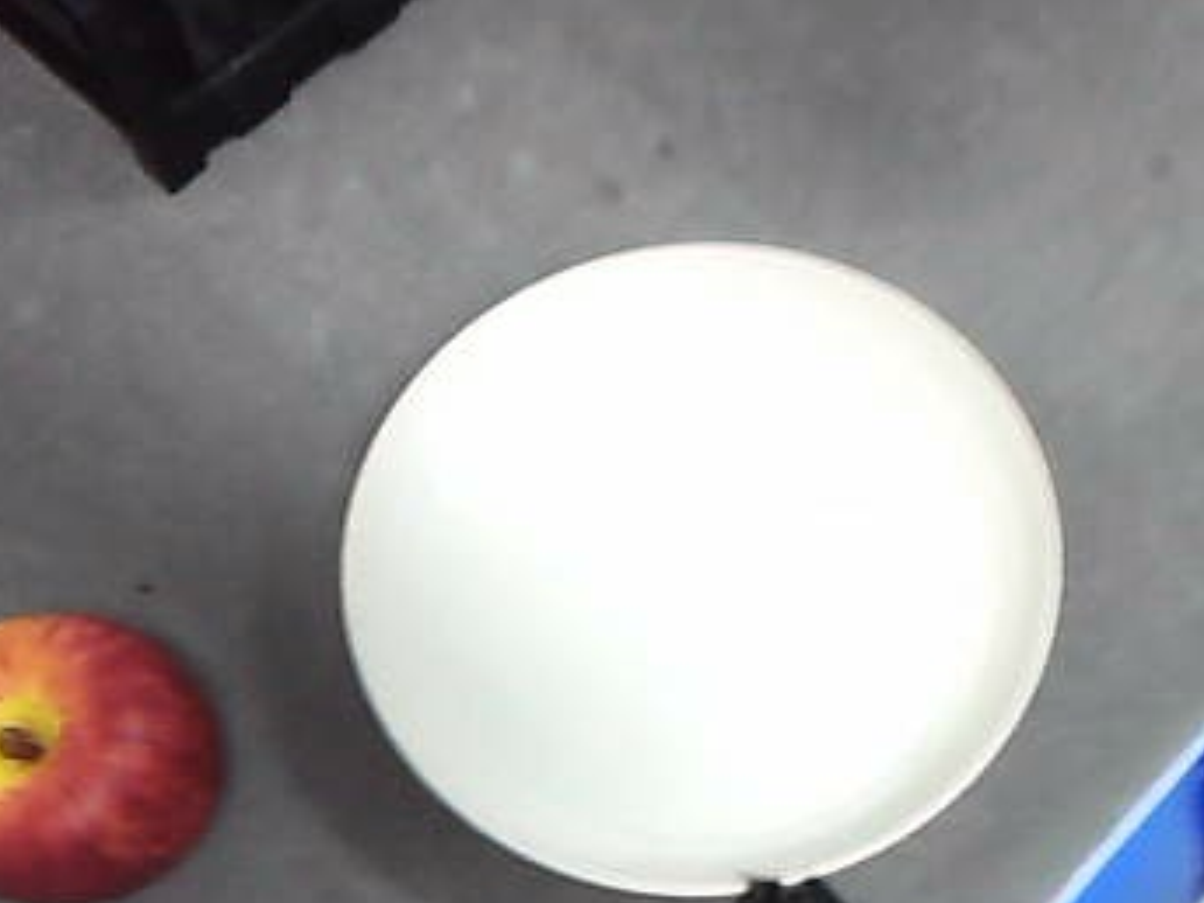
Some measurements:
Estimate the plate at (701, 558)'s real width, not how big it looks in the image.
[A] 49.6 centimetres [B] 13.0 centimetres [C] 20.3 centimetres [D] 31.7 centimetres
[C] 20.3 centimetres

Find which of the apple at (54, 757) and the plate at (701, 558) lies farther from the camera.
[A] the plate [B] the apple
[A] the plate

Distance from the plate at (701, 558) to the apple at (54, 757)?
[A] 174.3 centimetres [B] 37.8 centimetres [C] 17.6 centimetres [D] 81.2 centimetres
[C] 17.6 centimetres

